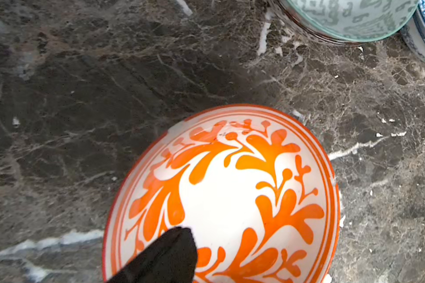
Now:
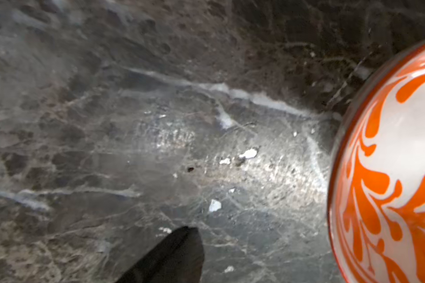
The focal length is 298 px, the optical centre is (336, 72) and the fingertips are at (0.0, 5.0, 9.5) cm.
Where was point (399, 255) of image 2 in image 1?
out of view
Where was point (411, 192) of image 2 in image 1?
[235, 251]
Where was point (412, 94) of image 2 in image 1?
[205, 173]
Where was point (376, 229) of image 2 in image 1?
out of view
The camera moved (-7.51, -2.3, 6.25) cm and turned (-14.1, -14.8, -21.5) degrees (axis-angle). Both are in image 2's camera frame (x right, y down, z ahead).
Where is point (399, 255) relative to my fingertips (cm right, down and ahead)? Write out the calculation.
Match in image 1: out of view, so can't triangulate
Depth ≈ 13.3 cm
Right of the camera ≈ 2.8 cm
Down from the camera ≈ 7.7 cm
Offset = (right, down, depth) − fingertips = (2.8, 7.7, 13.3) − (0.0, 5.0, 9.5) = (2.8, 2.7, 3.8) cm
Between the fingers? no
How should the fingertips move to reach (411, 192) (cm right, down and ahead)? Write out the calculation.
Match in image 1: (235, 251)
Lens distortion: small
Corrected for the turn = (235, 251) rotated by (14.1, 14.8, 21.5) degrees = (283, 128)
Shift in x = 283 − 411 = -128 px
Pixels from centre = 283 − 336 = -53 px
Depth = (focal length × move right − pixels from centre × move ahead) / shift = (298 × (-7.51) − (-53) × 6.25) / (-128) = (-2237.98 − (-331.25)) / (-128) = -1906.73 / (-128) = 14.9 cm
Right of the camera ≈ 3.8 cm
Down from the camera ≈ 5.6 cm
Offset = (right, down, depth) − fingertips = (3.8, 5.6, 14.9) − (0.0, 5.0, 9.5) = (3.8, 0.6, 5.4) cm
Between the fingers? no
